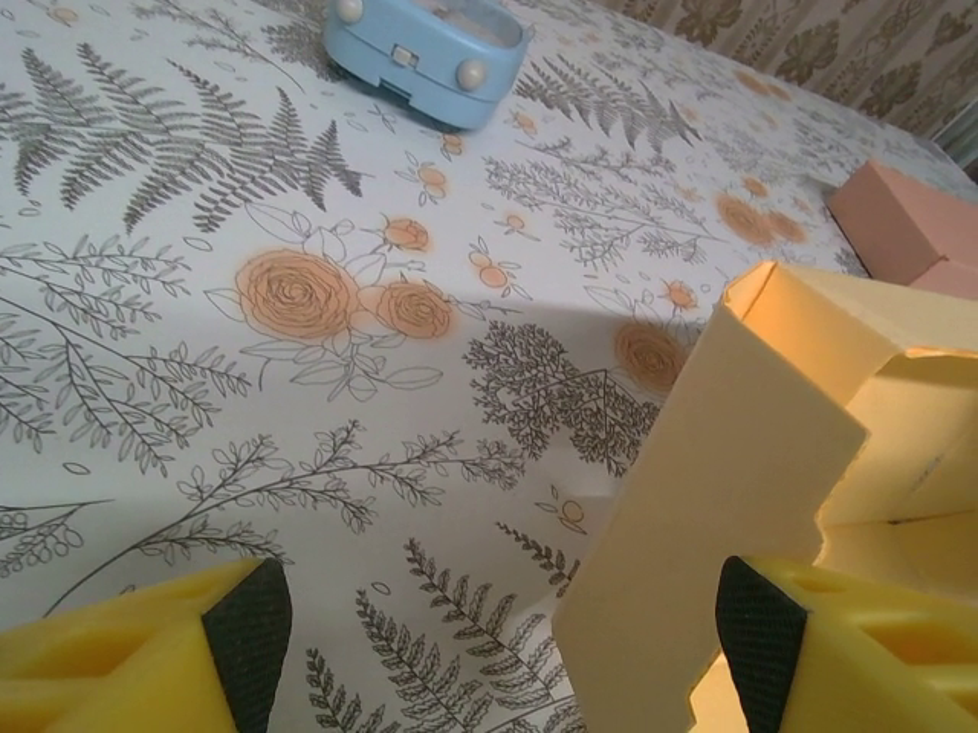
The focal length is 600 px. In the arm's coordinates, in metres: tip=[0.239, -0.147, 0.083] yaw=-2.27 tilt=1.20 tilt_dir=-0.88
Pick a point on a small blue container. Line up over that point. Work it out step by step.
Small blue container: pixel (446, 54)
Going straight down, the gripper lands at: (385, 683)
Error right in the image ≈ -0.014 m (as if seen from straight overhead; perspective puts the point's pixel right of the landing spot)
Error up in the image ≈ 0.235 m
Image right, in the arm's axes = (cos(yaw), sin(yaw)) = (cos(-2.27), sin(-2.27)) = (-0.644, -0.765)
Image up, in the arm's axes = (-sin(yaw), cos(yaw)) = (0.765, -0.644)
Move = error right × image right + error up × image up = -0.014 × (-0.644, -0.765) + 0.235 × (0.765, -0.644) = (0.189, -0.141) m
Target = tip + move = (0.239, -0.147) + (0.189, -0.141) = (0.428, -0.288) m
Distance to move = √(0.189² + (-0.141)²) = 0.236 m
Already lined up (within 0.02 m)? 0.236 ≥ 0.02, so no
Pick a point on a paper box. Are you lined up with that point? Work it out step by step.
Paper box: pixel (911, 232)
Going straight down, the gripper lands at: (385, 683)
Error right in the image ≈ 0.302 m
Error up in the image ≈ 0.276 m
Image right, in the arm's axes = (cos(yaw), sin(yaw)) = (cos(-2.27), sin(-2.27)) = (-0.644, -0.765)
Image up, in the arm's axes = (-sin(yaw), cos(yaw)) = (0.765, -0.644)
Move = error right × image right + error up × image up = 0.302 × (-0.644, -0.765) + 0.276 × (0.765, -0.644) = (0.017, -0.409) m
Target = tip + move = (0.239, -0.147) + (0.017, -0.409) = (0.256, -0.556) m
Distance to move = √(0.017² + (-0.409)²) = 0.409 m
Lined up (within 0.02 m)? 0.409 ≥ 0.02, so no
